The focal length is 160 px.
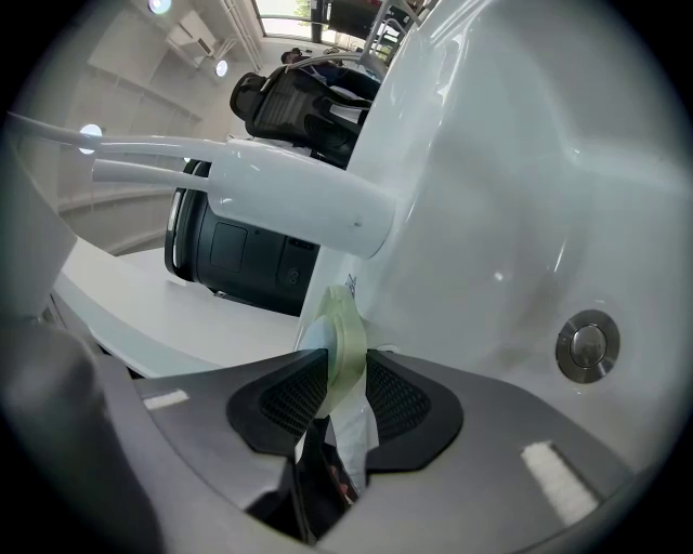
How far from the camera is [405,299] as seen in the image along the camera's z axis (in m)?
0.10

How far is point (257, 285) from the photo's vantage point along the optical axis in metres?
0.54

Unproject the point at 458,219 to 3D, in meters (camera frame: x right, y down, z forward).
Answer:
(0.067, -0.032, 0.085)

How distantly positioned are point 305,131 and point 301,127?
32 mm

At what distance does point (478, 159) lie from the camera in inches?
2.73

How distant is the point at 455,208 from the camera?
82mm

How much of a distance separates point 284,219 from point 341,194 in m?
0.04

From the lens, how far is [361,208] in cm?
9.2

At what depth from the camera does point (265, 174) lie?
7.8 cm

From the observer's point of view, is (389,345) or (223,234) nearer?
(389,345)

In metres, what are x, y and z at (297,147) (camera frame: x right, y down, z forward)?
(-0.261, -0.663, 0.728)

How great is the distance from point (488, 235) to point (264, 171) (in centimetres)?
14.3

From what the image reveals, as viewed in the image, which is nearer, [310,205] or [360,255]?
[310,205]

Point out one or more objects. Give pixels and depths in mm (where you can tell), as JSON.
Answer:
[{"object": "sink", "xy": [520, 195]}, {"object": "soap dish", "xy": [344, 319], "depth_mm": 110}, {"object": "drain", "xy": [586, 346]}, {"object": "faucet", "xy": [292, 185], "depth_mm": 82}]

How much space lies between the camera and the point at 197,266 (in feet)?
1.59

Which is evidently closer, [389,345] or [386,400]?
[386,400]

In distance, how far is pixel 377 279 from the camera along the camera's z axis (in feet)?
0.34

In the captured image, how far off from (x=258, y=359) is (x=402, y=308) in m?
0.40
